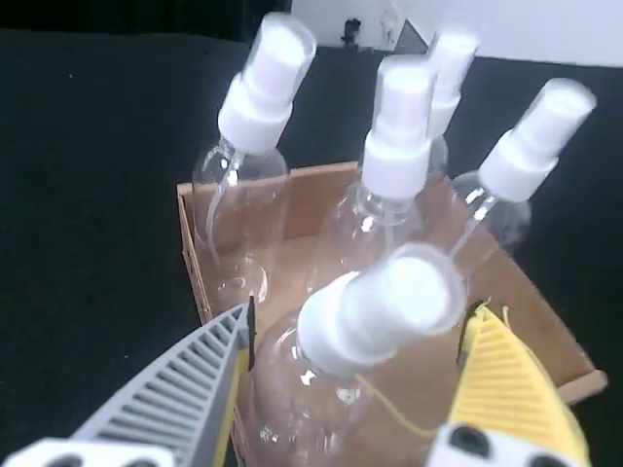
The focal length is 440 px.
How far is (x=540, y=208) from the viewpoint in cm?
34.1

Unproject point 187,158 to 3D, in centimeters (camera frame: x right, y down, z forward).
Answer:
(-7.8, -4.8, 30.7)

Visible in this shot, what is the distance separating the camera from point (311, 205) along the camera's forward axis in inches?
10.66

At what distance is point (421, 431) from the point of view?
0.724ft

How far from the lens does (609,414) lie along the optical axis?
0.802 ft

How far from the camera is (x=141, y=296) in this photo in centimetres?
23.7

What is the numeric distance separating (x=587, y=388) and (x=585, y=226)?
183 mm

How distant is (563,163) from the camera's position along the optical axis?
0.382 meters

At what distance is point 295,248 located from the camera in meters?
0.280

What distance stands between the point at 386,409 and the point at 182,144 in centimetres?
21.7

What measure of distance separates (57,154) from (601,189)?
41.6cm

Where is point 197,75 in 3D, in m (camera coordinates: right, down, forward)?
(-0.085, -0.127, 0.371)

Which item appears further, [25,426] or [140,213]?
[140,213]

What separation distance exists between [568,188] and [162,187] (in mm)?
317

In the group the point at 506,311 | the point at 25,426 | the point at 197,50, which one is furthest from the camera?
the point at 197,50

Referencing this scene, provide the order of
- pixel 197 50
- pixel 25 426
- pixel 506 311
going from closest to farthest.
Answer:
pixel 25 426 < pixel 506 311 < pixel 197 50

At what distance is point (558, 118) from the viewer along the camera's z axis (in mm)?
154

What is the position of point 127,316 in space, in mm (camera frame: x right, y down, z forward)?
(-89, 46, 229)

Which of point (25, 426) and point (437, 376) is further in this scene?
point (437, 376)

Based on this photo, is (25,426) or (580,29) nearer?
(25,426)

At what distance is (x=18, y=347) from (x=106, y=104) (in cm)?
18.9

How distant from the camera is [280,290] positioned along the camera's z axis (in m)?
0.258

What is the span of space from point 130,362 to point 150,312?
27 millimetres
